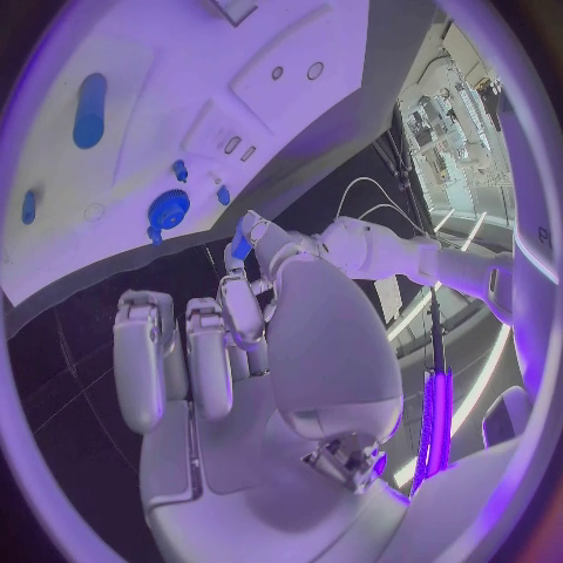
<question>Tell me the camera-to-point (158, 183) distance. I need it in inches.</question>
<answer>Approximately 6 in.</answer>
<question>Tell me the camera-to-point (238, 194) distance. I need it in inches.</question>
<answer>Approximately 12 in.</answer>
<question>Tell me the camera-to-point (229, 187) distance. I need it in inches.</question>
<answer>Approximately 10 in.</answer>
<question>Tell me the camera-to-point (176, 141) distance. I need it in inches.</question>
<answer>Approximately 4 in.</answer>
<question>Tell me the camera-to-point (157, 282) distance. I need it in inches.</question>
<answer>Approximately 25 in.</answer>
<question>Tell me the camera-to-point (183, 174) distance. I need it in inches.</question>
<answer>Approximately 6 in.</answer>
